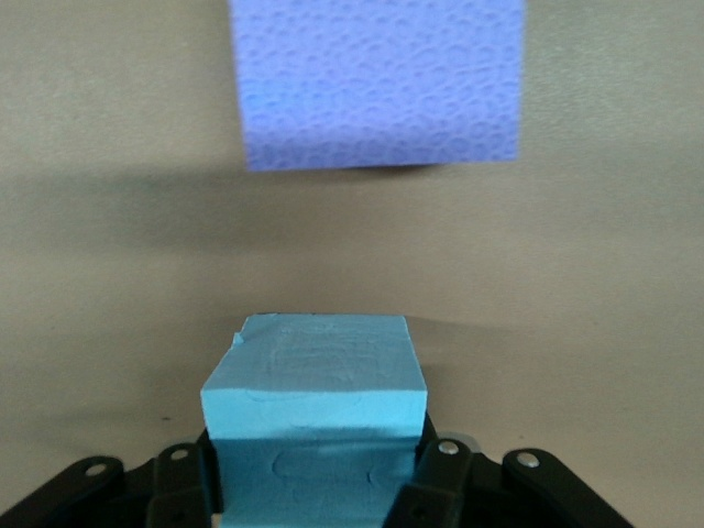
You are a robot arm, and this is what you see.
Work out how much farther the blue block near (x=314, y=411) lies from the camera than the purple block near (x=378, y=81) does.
2.1 cm.

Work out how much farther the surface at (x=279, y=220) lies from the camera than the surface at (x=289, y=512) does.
3.2 cm.

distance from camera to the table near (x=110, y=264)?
16.3 cm.

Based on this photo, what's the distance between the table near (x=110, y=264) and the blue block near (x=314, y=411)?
10.4 cm.

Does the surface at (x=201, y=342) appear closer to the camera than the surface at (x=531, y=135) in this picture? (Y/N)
N.

